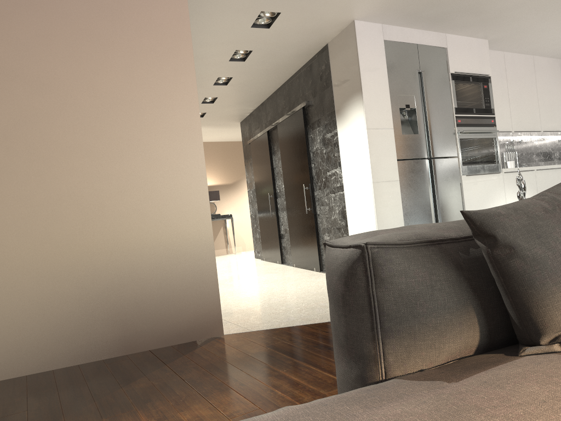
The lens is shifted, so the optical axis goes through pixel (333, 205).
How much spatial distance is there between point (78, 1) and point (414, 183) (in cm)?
319

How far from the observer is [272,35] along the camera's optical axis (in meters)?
4.72

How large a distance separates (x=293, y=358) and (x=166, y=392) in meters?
0.64

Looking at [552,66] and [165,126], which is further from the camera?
[552,66]

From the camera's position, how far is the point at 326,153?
17.7 feet

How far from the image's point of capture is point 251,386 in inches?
86.1

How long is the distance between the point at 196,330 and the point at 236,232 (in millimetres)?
7750

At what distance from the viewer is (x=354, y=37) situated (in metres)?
4.57

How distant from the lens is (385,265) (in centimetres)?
108

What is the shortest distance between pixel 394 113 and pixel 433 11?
1.01m

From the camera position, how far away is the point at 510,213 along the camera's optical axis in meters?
1.04

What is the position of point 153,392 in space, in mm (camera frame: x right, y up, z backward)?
(-843, -870, -2250)

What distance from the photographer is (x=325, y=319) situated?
334cm

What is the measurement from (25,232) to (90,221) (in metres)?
0.34

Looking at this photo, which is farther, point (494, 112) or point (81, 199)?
point (494, 112)

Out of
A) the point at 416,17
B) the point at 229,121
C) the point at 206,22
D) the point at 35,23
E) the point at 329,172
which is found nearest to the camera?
the point at 35,23

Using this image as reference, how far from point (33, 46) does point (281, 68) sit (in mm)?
3263

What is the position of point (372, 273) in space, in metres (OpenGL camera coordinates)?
(0.09, -0.15, -1.09)

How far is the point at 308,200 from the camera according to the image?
5.97 m

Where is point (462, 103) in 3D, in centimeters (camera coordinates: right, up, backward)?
(142, 112, -529)

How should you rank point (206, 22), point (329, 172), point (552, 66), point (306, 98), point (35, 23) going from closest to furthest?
1. point (35, 23)
2. point (206, 22)
3. point (329, 172)
4. point (306, 98)
5. point (552, 66)

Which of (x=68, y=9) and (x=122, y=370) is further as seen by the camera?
(x=68, y=9)

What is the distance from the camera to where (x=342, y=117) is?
4.97 m
